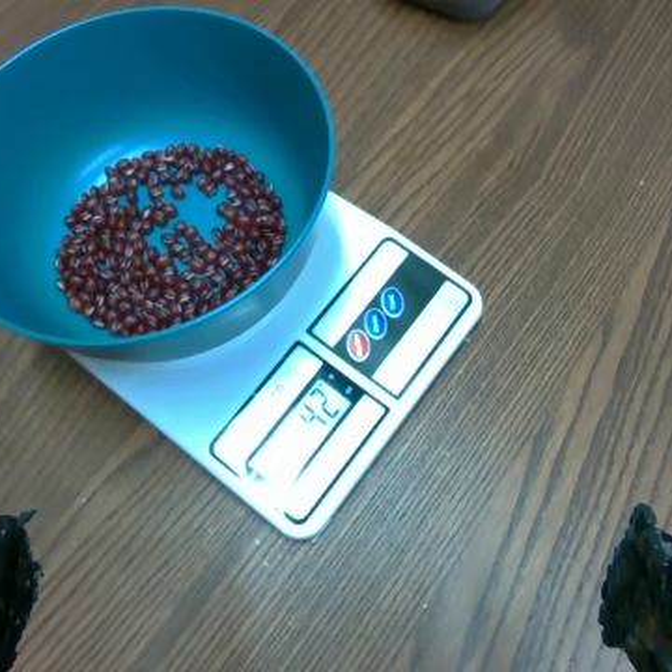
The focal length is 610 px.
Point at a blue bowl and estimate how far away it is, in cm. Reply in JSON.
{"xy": [152, 77], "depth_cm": 29.9}
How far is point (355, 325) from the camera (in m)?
0.30
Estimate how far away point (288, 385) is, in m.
0.29
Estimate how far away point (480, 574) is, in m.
0.27
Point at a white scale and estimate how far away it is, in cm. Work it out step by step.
Pixel: (284, 407)
Opposite edges: (189, 453), (381, 222)
Size in pixels = √((381 − 189)² + (453 − 222)²) = 300 px
Real size ≈ 15.1 cm
Distance = focal length × real size ÷ size in pixels = 610 × 15.1 ÷ 300 = 30.7 cm
